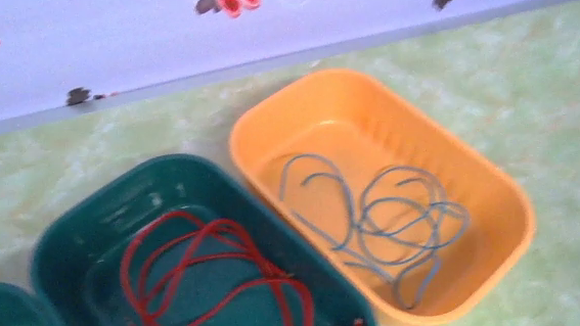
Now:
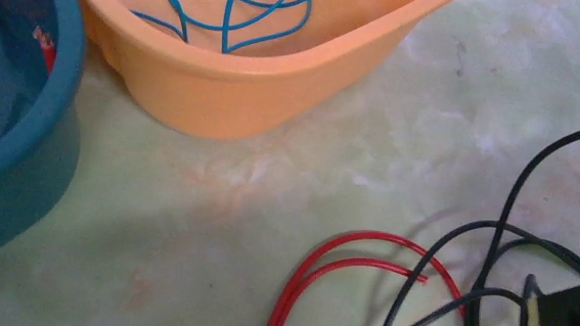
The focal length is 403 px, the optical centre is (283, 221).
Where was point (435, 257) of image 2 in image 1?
out of view
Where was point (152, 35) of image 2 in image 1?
[400, 314]
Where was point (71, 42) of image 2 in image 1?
[373, 324]
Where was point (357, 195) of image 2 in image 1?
out of view
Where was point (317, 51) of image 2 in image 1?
[465, 305]
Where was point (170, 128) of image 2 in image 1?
[382, 324]
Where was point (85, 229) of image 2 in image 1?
out of view
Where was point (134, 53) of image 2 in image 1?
[387, 315]
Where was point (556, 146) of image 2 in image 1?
out of view
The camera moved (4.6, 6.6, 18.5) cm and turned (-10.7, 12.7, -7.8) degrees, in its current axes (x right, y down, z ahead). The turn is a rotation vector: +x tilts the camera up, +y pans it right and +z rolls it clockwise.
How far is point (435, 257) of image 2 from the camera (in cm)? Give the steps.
Same point in image 1: out of view, so can't triangulate
Depth by eye ≈ 18.5 cm
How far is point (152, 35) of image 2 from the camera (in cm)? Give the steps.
Same point in image 1: (400, 314)
Lens distortion: small
Without the rotation = (400, 314) rotated by (10.7, -12.7, 7.8) degrees = (298, 243)
Disparity in y = 243 − 35 = 208 px
Pixels from centre = 243 − 221 = 22 px
Depth = (focal length × move down − pixels from centre × move ahead) ÷ disparity = (403 × 6.6 − 22 × 18.5) ÷ 208 = (2659.8 − 407) ÷ 208 = 2252.8 ÷ 208 = 10.8 cm
